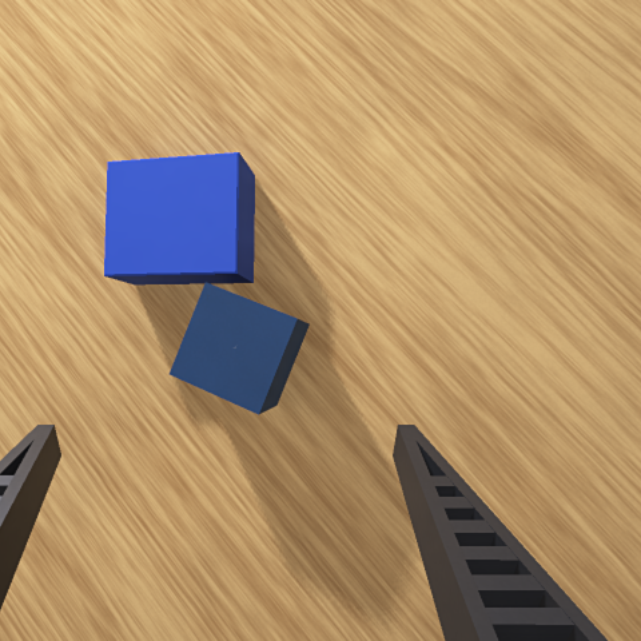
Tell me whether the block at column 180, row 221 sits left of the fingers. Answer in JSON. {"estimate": true}
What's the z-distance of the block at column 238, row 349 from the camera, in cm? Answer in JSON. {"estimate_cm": 15.3}
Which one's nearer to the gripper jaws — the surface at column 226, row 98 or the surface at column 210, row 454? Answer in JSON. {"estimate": "surface at column 210, row 454"}
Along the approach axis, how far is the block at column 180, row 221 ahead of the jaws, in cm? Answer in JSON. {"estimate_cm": 6.0}
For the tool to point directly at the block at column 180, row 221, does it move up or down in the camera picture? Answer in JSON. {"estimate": "up"}
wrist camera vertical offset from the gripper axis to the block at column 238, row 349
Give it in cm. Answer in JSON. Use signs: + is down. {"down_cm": -0.5}
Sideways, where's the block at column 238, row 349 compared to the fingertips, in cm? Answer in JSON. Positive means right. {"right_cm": 0.2}
